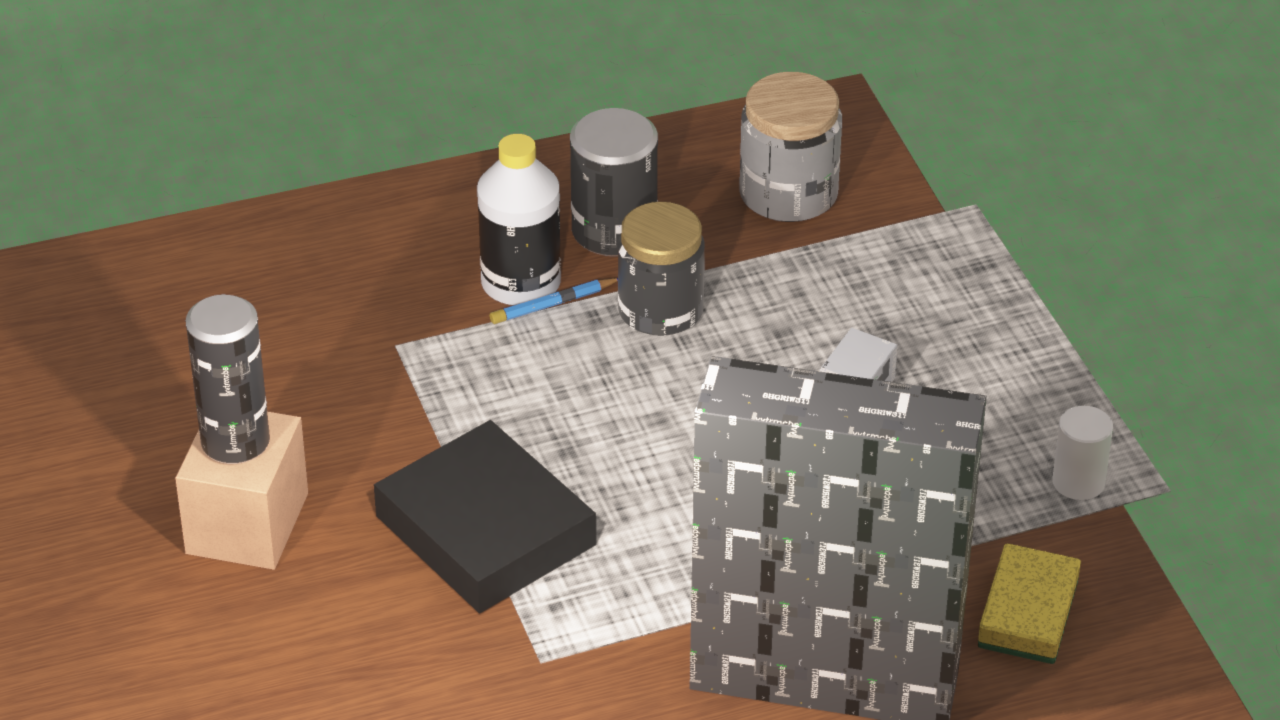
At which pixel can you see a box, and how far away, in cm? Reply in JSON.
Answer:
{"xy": [485, 515], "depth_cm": 254.4}

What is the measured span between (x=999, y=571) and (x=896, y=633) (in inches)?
6.83

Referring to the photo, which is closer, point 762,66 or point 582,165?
point 582,165

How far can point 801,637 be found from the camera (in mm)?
2401

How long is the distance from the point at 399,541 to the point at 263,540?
0.363 ft

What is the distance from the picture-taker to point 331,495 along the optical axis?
8.576 feet

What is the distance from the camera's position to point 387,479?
2.572 m

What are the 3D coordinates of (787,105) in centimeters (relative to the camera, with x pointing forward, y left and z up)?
(280.6, -12.6, 21.7)

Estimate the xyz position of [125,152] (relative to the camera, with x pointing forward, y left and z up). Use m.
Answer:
(4.256, 0.665, 0.268)

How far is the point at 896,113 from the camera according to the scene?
4.318 m

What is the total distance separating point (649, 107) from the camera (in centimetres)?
432.6

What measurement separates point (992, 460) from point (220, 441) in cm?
61.9

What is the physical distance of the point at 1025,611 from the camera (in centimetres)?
249.1

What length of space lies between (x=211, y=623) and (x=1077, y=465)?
685mm

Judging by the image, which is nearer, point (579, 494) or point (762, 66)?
point (579, 494)

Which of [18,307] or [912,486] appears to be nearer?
[912,486]

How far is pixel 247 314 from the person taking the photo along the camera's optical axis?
8.018ft

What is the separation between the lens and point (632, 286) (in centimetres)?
271.5
